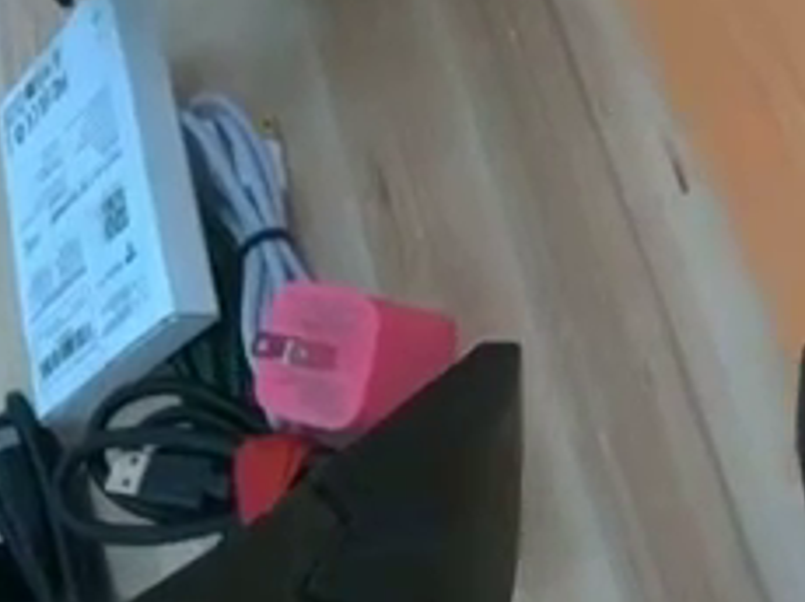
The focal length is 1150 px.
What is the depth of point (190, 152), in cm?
34.3
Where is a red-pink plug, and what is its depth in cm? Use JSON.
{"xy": [355, 351], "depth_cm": 27.6}
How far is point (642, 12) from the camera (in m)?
0.30
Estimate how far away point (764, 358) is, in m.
0.27
